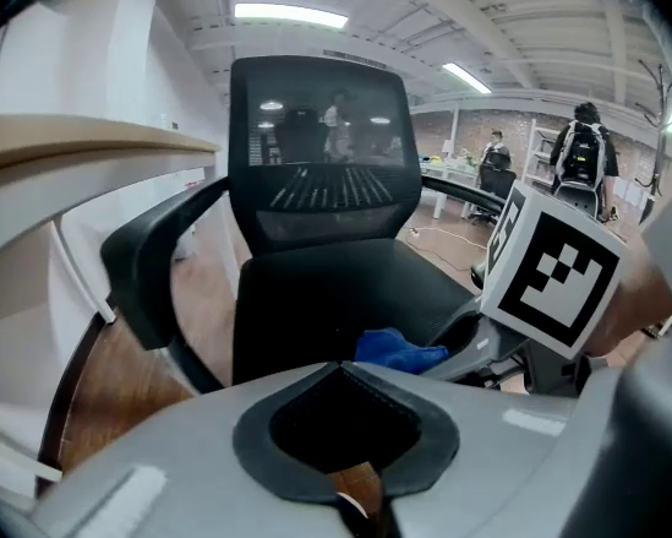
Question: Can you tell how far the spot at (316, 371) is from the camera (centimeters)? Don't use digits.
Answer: nine centimetres

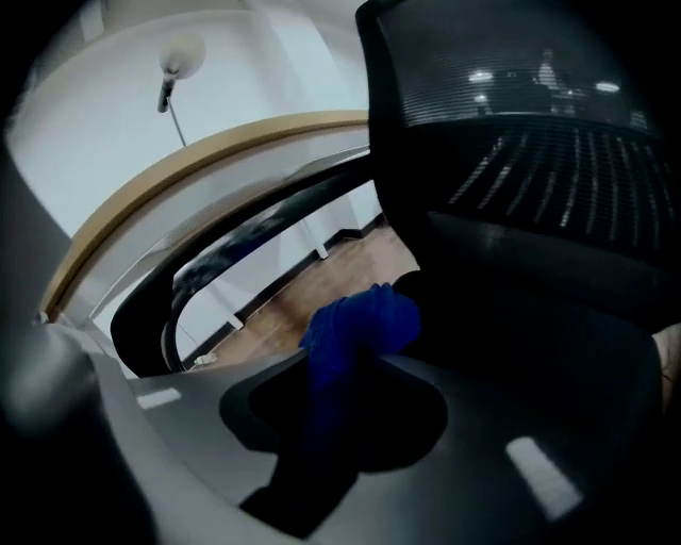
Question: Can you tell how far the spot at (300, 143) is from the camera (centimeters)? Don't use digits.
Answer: twenty-three centimetres

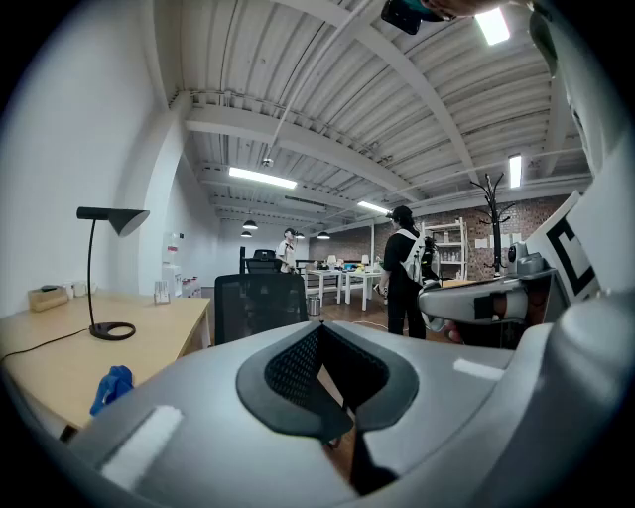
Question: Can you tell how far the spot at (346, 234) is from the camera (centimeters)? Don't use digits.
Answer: five hundred eighty-one centimetres

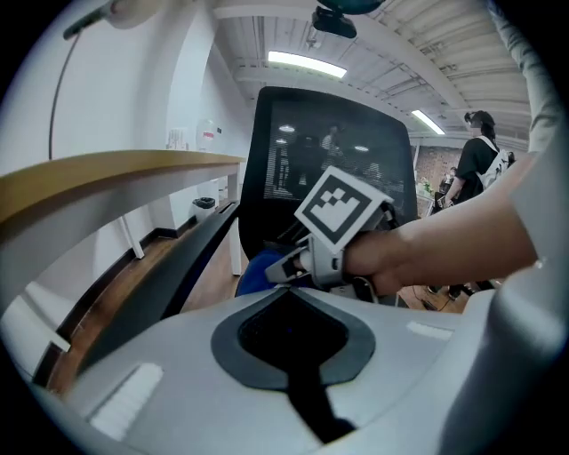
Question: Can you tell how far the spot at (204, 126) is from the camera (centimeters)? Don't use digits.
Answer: one hundred forty-two centimetres

